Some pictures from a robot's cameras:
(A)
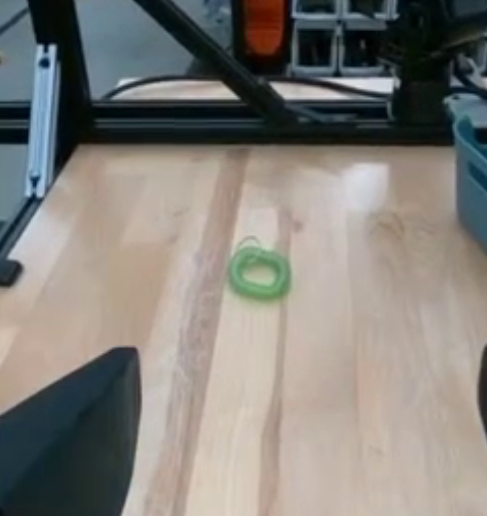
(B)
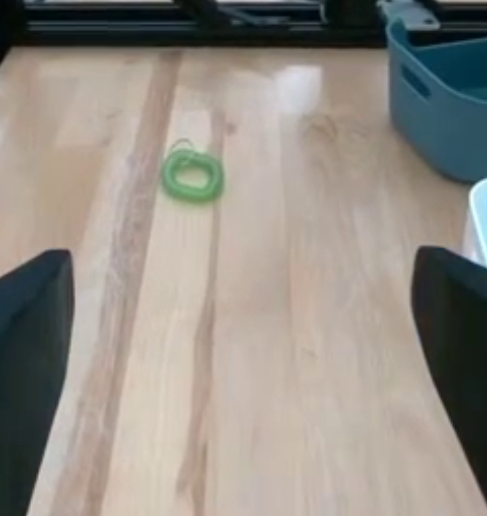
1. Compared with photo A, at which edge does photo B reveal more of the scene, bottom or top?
Bottom
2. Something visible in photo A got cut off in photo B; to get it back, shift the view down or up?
Up
